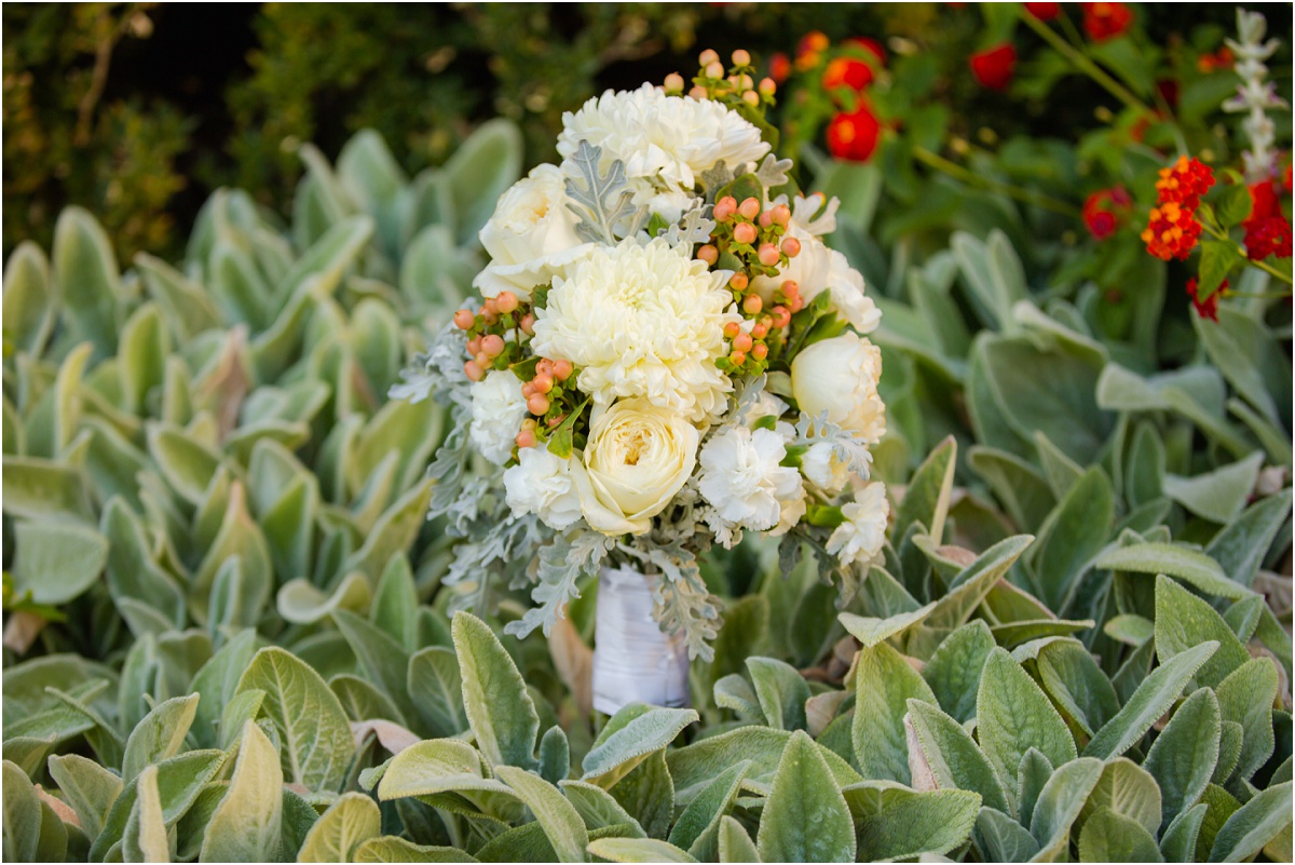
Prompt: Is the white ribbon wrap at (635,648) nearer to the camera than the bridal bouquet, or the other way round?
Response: The bridal bouquet.

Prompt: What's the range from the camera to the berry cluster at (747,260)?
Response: About 92.5 cm.

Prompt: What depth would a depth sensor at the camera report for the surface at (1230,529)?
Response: About 115.9 cm.

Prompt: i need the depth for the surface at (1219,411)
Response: About 133.3 cm.

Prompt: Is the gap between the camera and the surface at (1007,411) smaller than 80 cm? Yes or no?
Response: No.

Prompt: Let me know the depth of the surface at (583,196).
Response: About 92.0 cm.

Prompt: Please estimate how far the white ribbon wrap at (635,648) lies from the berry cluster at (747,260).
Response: About 23.8 cm.

